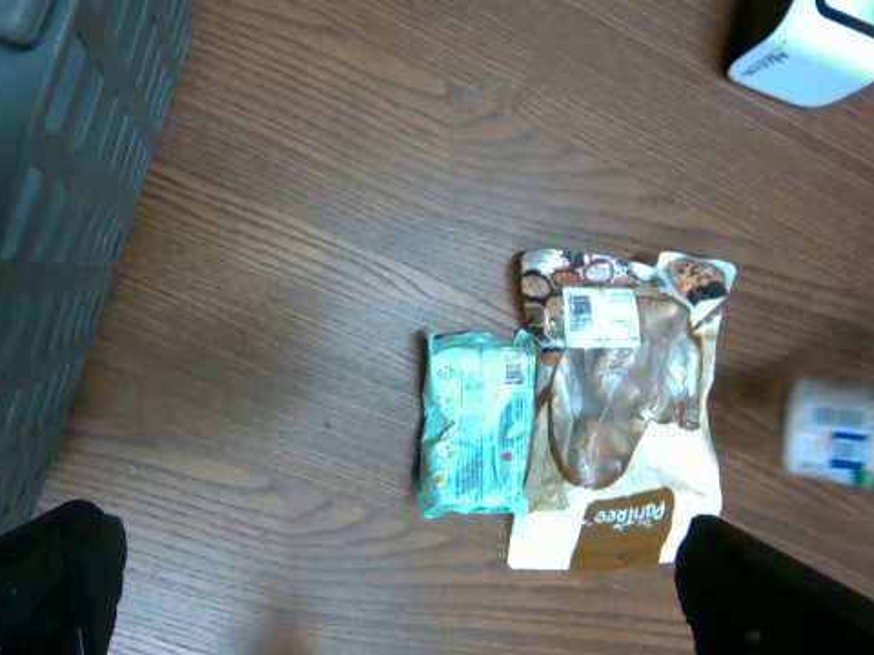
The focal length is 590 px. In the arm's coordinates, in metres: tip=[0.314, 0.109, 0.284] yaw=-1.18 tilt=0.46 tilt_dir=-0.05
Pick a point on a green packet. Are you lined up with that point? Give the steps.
Green packet: at (481, 366)
Spot straight below the gripper: (299, 362)
Error right in the picture ~ 0.114 m
Error up in the picture ~ -0.001 m
Picture right, in the arm's axes = (cos(yaw), sin(yaw)) = (cos(-1.18), sin(-1.18)) = (0.381, -0.925)
Picture up, in the arm's axes = (-sin(yaw), cos(yaw)) = (0.925, 0.381)
Move = error right * picture right + error up * picture up = 0.114 * (0.381, -0.925) + (-0.001) * (0.925, 0.381) = (0.043, -0.106) m
New position = tip + move = (0.314, 0.109) + (0.043, -0.106) = (0.357, 0.003) m
Length of the move = sqrt(0.043**2 + (-0.106)**2) = 0.114 m
Lined up (within 0.02 m)? 0.114 >= 0.02, so no
